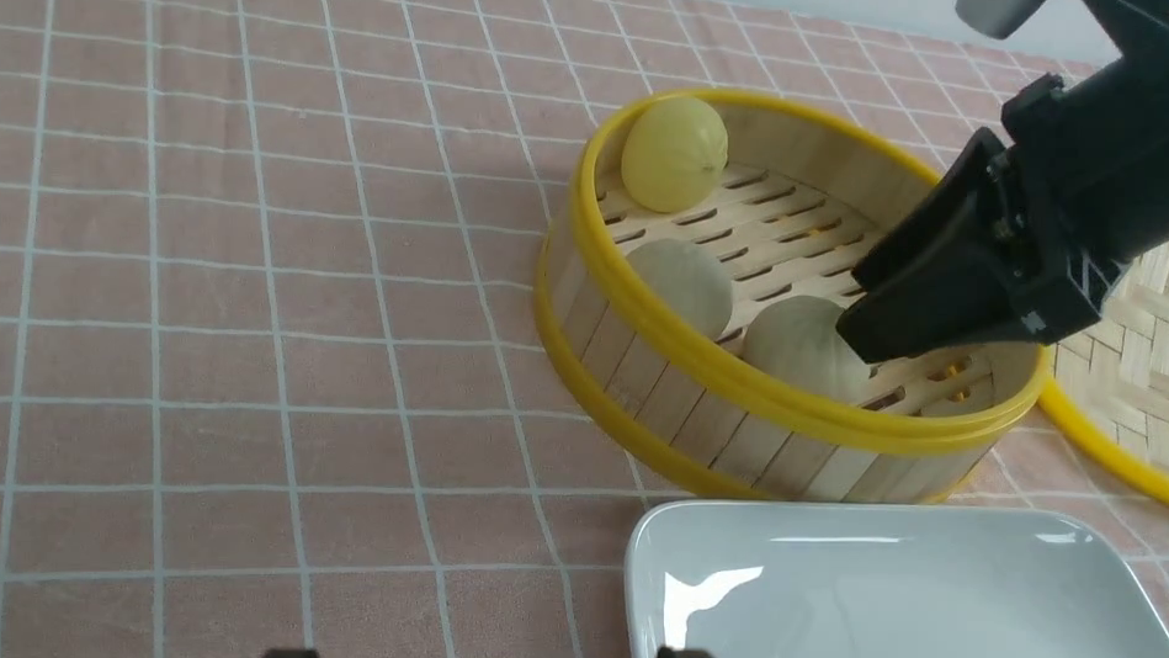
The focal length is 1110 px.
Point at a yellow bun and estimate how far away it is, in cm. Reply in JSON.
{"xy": [678, 142], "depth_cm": 51.7}
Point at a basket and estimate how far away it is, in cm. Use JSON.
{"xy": [733, 434], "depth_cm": 44.5}
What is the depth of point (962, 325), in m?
0.402
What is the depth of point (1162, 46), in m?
0.345
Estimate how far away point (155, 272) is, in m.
0.450
